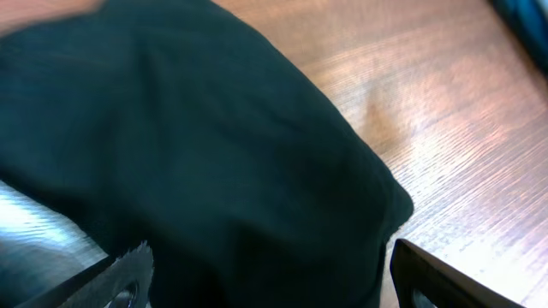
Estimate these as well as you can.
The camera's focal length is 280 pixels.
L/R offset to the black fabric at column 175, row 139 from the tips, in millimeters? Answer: 70 mm to the left
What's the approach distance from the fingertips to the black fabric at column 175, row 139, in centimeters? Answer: ~11.2 cm
